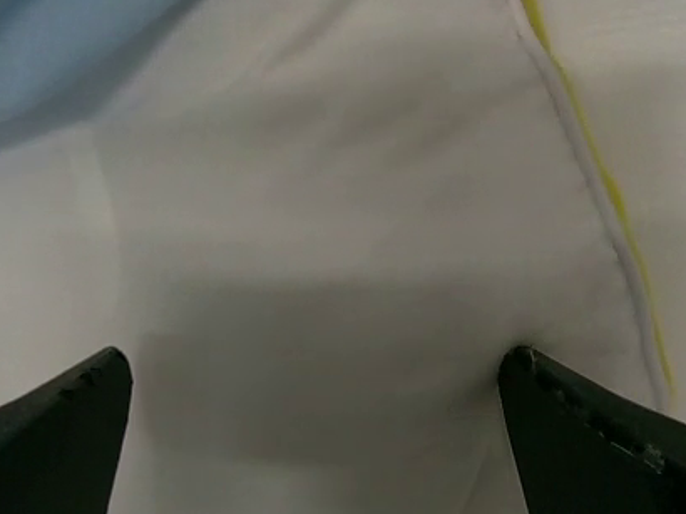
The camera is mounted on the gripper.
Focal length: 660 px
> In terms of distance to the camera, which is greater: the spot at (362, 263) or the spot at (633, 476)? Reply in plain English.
The spot at (362, 263).
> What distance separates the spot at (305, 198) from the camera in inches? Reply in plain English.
6.2 inches or so.
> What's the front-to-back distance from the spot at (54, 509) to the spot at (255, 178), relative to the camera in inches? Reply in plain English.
It's 2.2 inches deeper.
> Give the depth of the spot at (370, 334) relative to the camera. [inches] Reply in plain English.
Depth: 6.1 inches.
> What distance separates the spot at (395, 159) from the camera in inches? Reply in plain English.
6.0 inches from the camera.
